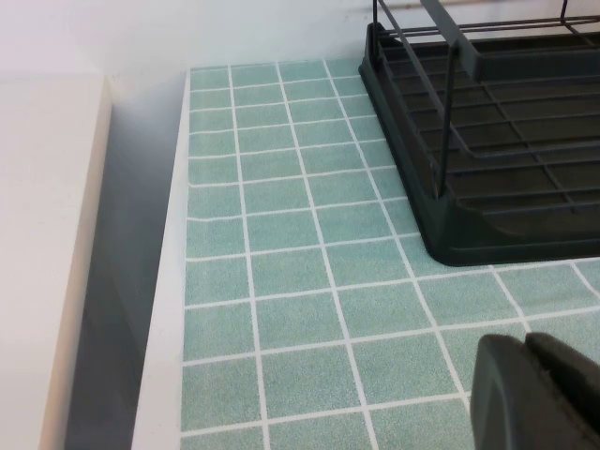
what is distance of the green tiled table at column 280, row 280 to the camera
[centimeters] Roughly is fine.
Roughly 35 centimeters from the viewpoint.
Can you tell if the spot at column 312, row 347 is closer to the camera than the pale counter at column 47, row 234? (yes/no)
Yes
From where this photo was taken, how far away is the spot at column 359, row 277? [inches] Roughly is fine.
14 inches.
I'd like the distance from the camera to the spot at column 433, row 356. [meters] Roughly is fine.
It's about 0.30 meters away.
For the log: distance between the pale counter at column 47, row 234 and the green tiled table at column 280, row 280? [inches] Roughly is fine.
Roughly 7 inches.
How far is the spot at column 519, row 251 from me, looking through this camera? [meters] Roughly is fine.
That's 0.35 meters.
